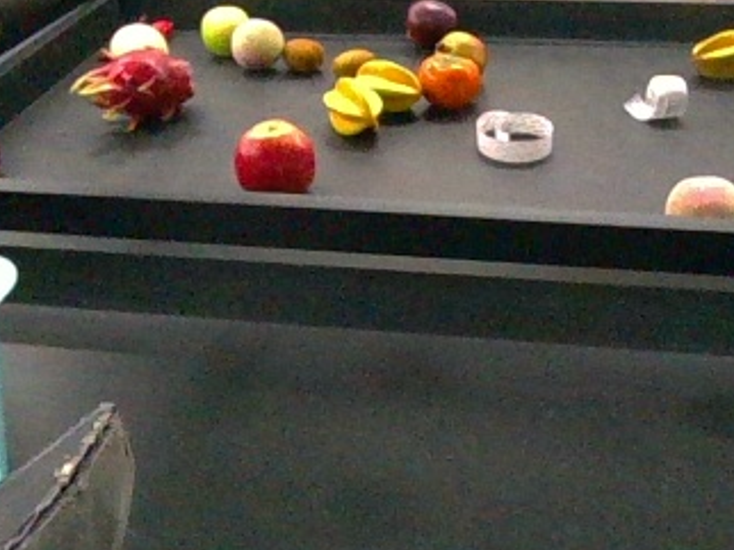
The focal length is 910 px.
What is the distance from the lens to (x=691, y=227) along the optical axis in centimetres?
84.5

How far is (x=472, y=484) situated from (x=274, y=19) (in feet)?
3.51

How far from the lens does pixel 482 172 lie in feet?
3.56

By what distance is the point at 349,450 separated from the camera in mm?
718

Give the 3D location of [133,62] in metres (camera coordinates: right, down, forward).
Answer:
(-0.307, -0.280, 1.194)

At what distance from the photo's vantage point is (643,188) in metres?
1.04

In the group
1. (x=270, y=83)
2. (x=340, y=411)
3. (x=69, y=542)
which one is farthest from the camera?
(x=270, y=83)

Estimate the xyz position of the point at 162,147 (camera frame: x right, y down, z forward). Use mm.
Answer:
(-257, -162, 1152)

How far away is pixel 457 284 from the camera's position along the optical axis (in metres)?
0.81

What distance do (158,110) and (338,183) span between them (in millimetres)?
294

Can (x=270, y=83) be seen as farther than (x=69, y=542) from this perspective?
Yes

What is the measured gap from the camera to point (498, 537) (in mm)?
646

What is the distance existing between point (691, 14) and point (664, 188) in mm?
517

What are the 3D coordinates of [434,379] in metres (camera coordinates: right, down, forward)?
(0.058, 0.089, 0.780)

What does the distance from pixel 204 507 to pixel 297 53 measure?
83.5 centimetres

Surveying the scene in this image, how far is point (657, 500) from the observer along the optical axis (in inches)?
26.13

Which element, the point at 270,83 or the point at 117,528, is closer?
the point at 117,528

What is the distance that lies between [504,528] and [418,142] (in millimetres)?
615

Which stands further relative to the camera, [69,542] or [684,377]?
[684,377]

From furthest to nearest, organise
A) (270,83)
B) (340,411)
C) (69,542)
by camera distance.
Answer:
(270,83) > (340,411) > (69,542)

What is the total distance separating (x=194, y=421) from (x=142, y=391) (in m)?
0.06

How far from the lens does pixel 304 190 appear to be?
1.04 meters

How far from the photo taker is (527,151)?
1.11 meters
